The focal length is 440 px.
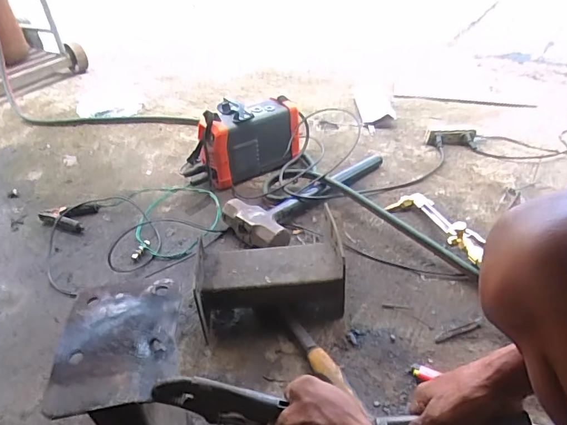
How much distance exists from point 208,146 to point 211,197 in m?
0.12

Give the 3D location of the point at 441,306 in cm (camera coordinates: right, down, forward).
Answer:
(25.8, 15.5, 73.9)

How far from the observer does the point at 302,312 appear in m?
0.74

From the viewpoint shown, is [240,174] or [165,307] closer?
[165,307]

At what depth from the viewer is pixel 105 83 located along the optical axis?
1.60 meters

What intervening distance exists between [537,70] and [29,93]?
78.39 inches

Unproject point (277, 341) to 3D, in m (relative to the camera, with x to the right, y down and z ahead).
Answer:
(-0.010, 0.208, 0.710)

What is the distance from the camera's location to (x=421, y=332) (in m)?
0.70

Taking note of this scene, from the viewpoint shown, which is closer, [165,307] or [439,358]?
[165,307]

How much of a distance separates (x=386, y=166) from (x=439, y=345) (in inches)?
20.26

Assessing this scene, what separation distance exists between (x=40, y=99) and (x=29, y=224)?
31.12 inches

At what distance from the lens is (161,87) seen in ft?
5.27

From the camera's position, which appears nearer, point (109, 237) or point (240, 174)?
point (109, 237)

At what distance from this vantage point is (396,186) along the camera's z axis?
103.7 cm

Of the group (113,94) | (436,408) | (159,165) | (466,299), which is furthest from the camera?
(113,94)

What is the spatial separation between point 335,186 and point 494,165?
16.28 inches

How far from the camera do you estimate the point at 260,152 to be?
1055 mm

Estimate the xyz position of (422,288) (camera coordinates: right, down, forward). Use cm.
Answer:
(23.9, 13.2, 78.0)

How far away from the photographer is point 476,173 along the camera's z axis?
1042 mm

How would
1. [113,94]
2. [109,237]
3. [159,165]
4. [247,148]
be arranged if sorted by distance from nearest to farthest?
[109,237], [247,148], [159,165], [113,94]

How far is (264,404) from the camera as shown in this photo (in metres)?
0.40

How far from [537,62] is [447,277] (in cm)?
158.9

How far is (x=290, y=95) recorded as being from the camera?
157.3 centimetres
